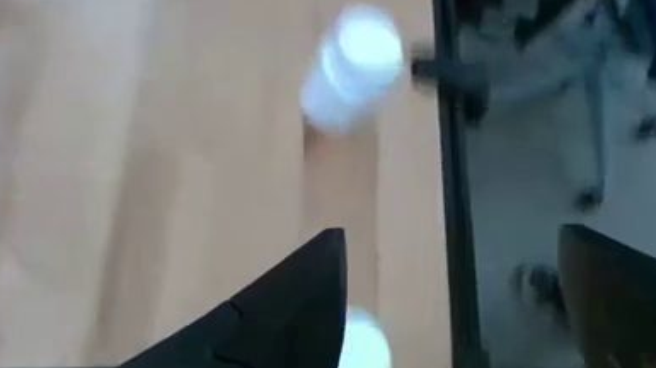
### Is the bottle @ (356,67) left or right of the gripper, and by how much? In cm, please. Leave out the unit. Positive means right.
-3.2

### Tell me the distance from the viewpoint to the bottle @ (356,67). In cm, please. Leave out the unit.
28.2

